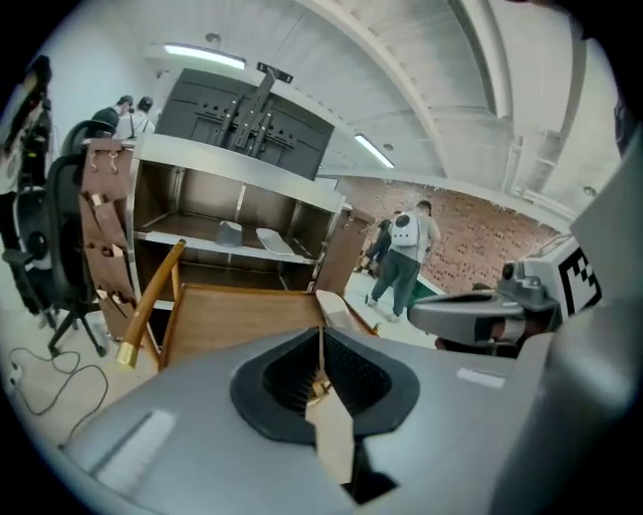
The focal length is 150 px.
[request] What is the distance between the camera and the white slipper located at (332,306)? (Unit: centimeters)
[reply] about 56.3 centimeters
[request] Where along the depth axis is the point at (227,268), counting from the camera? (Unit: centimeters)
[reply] about 92.0 centimeters
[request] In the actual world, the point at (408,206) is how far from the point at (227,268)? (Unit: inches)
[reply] about 152.9 inches
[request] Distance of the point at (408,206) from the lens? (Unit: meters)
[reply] about 3.330 meters
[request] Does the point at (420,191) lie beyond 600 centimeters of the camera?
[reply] no
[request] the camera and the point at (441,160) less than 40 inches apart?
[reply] no
